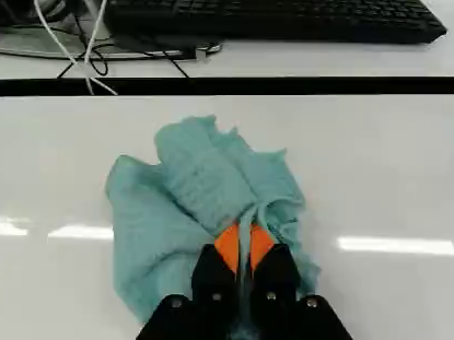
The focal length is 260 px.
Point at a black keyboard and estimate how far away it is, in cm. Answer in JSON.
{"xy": [233, 12], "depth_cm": 34.2}
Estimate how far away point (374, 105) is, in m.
0.302
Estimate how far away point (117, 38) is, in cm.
34.8
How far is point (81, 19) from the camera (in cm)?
32.7
